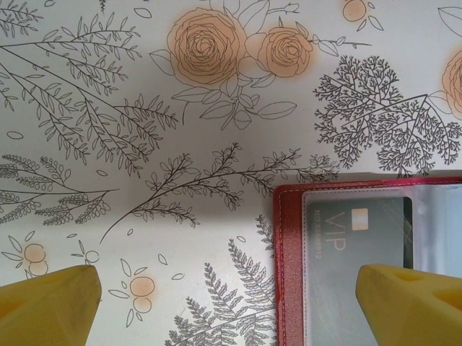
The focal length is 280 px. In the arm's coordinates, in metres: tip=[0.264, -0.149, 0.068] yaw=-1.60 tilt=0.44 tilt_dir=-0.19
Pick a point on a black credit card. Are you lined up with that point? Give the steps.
Black credit card: at (354, 233)
Going straight down, the gripper lands at: (230, 237)
Error right in the image ~ 0.063 m
Error up in the image ~ 0.002 m
Image right, in the arm's axes = (cos(yaw), sin(yaw)) = (cos(-1.60), sin(-1.60)) = (-0.029, -1.000)
Image up, in the arm's axes = (-sin(yaw), cos(yaw)) = (1.000, -0.029)
Move = error right * image right + error up * image up = 0.063 * (-0.029, -1.000) + 0.002 * (1.000, -0.029) = (0.000, -0.063) m
Goal = tip + move = (0.264, -0.149) + (0.000, -0.063) = (0.264, -0.212) m
Length of the move = sqrt(0.000**2 + (-0.063)**2) = 0.063 m
Lined up (within 0.02 m)? 0.063 >= 0.02, so no
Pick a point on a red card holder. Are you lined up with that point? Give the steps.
Red card holder: at (287, 197)
Going straight down, the gripper lands at: (230, 237)
Error right in the image ~ 0.029 m
Error up in the image ~ 0.021 m
Image right, in the arm's axes = (cos(yaw), sin(yaw)) = (cos(-1.60), sin(-1.60)) = (-0.029, -1.000)
Image up, in the arm's axes = (-sin(yaw), cos(yaw)) = (1.000, -0.029)
Move = error right * image right + error up * image up = 0.029 * (-0.029, -1.000) + 0.021 * (1.000, -0.029) = (0.020, -0.030) m
Goal = tip + move = (0.264, -0.149) + (0.020, -0.030) = (0.284, -0.179) m
Length of the move = sqrt(0.020**2 + (-0.030)**2) = 0.036 m
Lined up (within 0.02 m)? 0.036 >= 0.02, so no
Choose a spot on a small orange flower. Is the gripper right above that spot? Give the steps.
Small orange flower: at (281, 50)
Going straight down, the gripper lands at: (230, 237)
Error right in the image ~ 0.028 m
Error up in the image ~ 0.097 m
Image right, in the arm's axes = (cos(yaw), sin(yaw)) = (cos(-1.60), sin(-1.60)) = (-0.029, -1.000)
Image up, in the arm's axes = (-sin(yaw), cos(yaw)) = (1.000, -0.029)
Move = error right * image right + error up * image up = 0.028 * (-0.029, -1.000) + 0.097 * (1.000, -0.029) = (0.096, -0.031) m
Goal = tip + move = (0.264, -0.149) + (0.096, -0.031) = (0.360, -0.180) m
Length of the move = sqrt(0.096**2 + (-0.031)**2) = 0.101 m
Lined up (within 0.02 m)? 0.101 >= 0.02, so no
